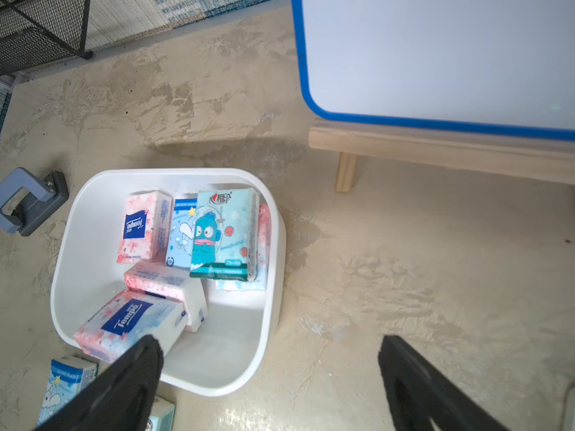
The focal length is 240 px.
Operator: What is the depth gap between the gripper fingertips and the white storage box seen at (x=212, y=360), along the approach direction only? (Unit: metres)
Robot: 0.072 m
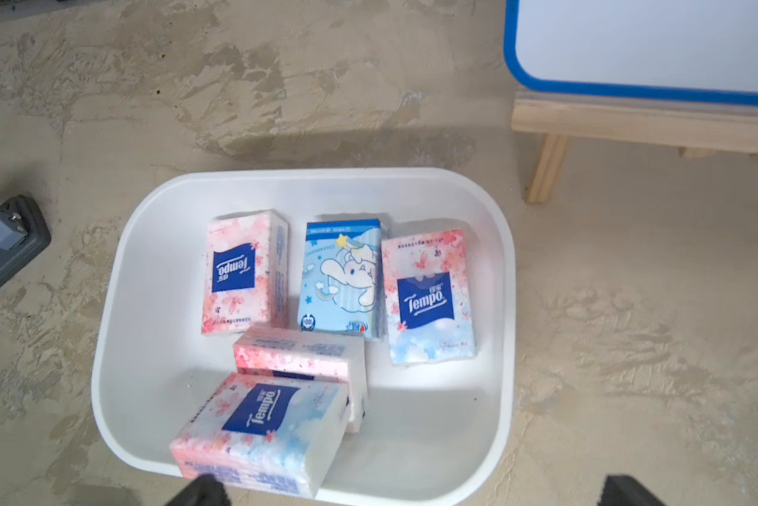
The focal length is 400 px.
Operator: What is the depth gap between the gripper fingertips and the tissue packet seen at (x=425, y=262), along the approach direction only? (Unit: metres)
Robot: 0.164 m
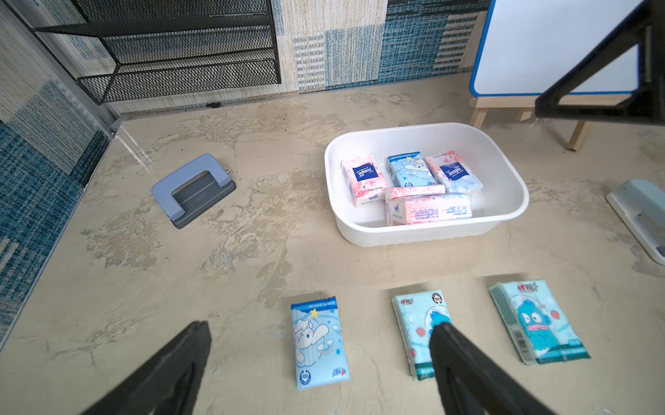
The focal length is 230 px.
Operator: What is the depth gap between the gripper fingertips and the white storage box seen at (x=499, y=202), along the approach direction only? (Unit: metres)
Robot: 0.219 m
